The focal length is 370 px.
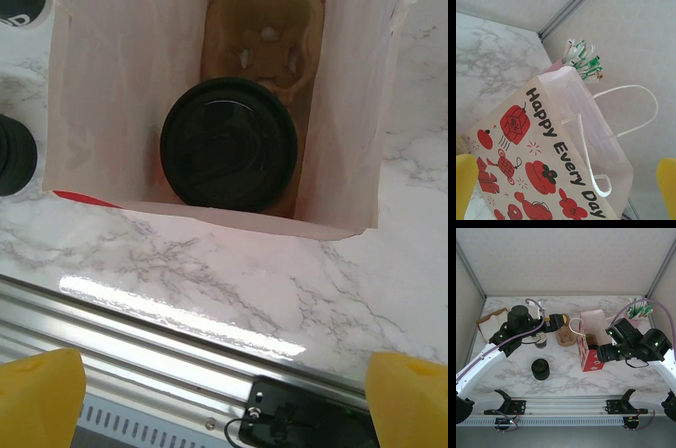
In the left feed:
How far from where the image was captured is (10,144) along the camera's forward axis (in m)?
0.36

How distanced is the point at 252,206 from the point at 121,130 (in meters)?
0.09

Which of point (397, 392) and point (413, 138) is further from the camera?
point (413, 138)

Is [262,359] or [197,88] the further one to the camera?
[262,359]

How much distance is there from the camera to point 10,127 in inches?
14.73

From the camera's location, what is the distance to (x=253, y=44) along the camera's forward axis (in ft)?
1.22

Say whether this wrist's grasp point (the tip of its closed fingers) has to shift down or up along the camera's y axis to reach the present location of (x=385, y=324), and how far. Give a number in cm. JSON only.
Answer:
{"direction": "down", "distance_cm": 6.4}

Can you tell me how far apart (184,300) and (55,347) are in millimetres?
159

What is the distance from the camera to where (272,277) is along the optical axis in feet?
1.24

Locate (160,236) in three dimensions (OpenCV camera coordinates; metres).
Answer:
(-0.068, 0.014, 0.392)

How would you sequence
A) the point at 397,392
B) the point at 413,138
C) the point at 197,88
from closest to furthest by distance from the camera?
the point at 397,392
the point at 197,88
the point at 413,138

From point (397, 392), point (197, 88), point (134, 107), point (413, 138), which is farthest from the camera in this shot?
point (413, 138)

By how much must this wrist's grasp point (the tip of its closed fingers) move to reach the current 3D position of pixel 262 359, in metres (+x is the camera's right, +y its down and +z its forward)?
(0.040, 0.104, 0.289)

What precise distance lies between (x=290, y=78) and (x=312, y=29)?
0.05 m

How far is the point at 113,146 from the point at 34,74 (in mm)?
302

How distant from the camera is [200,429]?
0.39 metres

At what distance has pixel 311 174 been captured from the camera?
278 mm

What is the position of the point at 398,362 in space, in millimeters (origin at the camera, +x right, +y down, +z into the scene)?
(39, 31, 82)

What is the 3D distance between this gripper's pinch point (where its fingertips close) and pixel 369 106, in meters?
0.11

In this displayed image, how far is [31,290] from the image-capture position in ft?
1.35

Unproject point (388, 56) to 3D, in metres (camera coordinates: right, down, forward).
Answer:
(0.055, -0.056, 0.122)

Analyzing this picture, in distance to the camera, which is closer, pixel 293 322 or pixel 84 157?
pixel 84 157

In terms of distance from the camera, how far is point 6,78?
411 mm

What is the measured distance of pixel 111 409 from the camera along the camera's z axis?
1.322 feet

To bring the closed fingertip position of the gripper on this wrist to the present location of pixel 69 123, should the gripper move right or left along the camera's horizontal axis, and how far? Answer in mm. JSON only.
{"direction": "left", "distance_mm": 59}

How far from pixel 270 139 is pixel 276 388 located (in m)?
0.27

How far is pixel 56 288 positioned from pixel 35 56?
25.9cm
